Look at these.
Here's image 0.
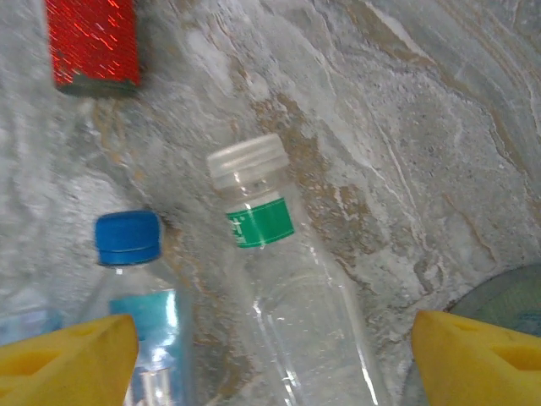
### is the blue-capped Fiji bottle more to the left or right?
left

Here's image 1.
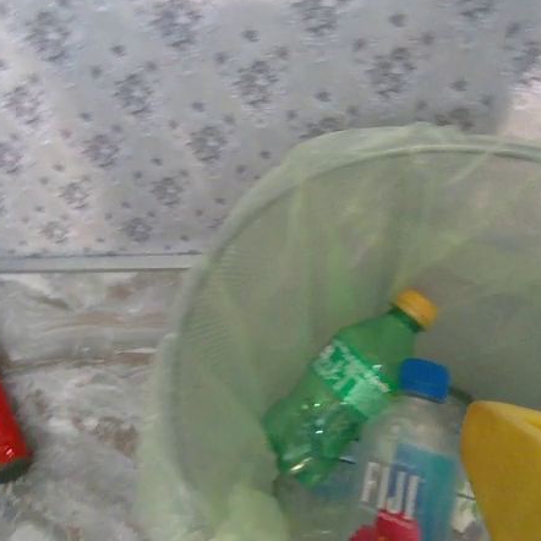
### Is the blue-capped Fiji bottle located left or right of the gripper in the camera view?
right

